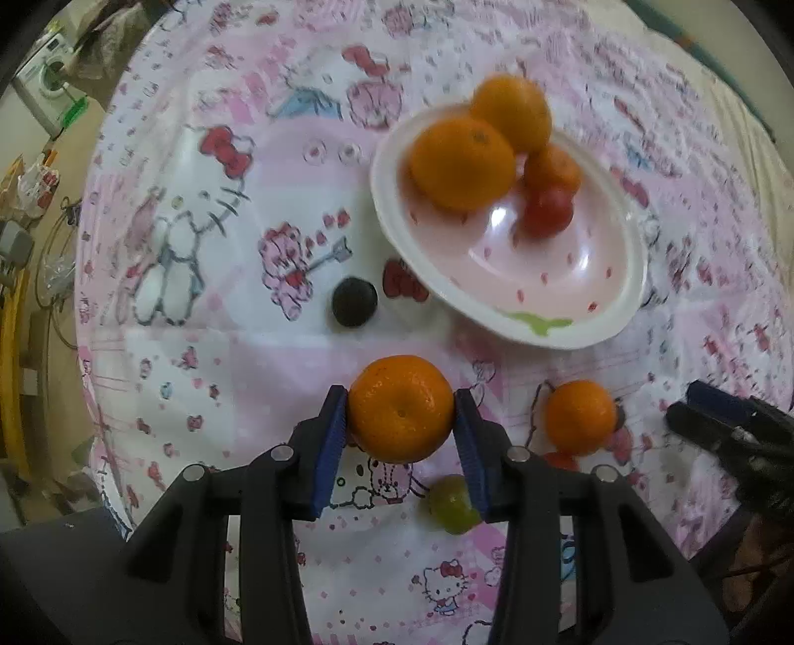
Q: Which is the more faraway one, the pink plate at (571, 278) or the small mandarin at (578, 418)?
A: My answer is the pink plate.
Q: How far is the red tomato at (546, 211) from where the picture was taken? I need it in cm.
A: Close to 17.0 cm.
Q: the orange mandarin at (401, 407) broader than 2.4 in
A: No.
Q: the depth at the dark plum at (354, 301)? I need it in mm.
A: It's roughly 147 mm from the lens.
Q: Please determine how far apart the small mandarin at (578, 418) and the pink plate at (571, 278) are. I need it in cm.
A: 9.6 cm
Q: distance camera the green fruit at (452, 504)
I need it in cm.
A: That's 12.3 cm.
